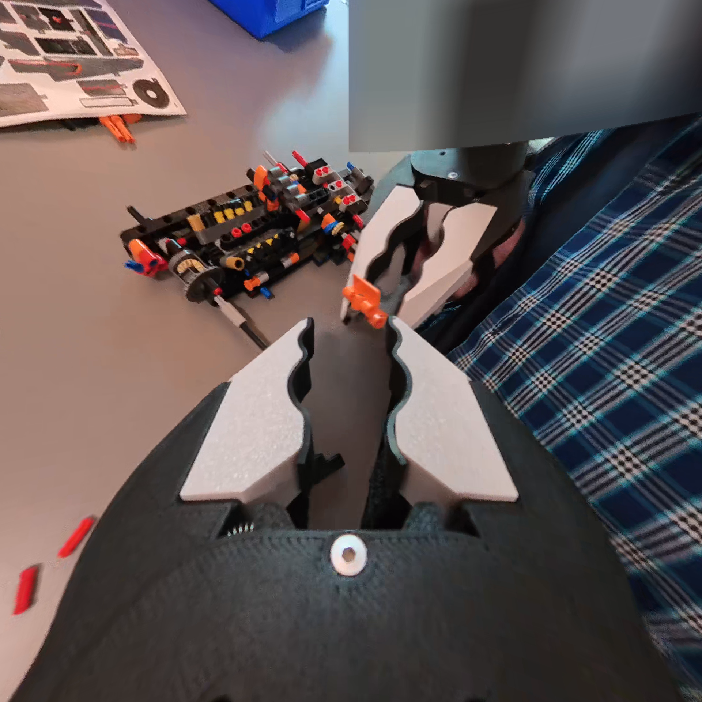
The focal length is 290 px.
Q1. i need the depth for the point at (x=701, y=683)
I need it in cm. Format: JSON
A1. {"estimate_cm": 11.1}

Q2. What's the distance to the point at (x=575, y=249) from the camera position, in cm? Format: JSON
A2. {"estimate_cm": 18.8}

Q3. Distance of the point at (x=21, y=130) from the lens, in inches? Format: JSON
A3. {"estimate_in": 7.5}

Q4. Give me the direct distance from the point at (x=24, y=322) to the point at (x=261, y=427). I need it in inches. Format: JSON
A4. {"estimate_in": 6.9}

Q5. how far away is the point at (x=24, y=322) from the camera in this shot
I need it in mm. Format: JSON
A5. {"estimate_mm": 157}

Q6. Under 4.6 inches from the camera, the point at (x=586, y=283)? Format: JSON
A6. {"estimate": false}

